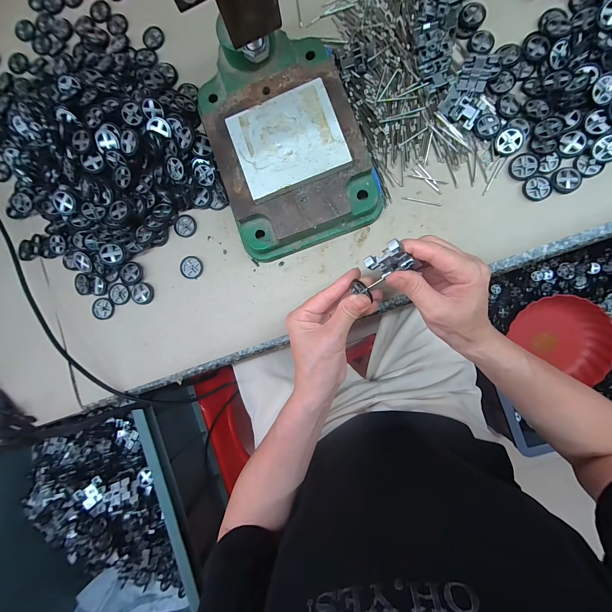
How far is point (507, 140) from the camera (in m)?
0.292
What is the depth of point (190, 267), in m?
0.333
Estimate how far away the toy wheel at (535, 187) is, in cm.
29.3
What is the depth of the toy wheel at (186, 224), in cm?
33.7
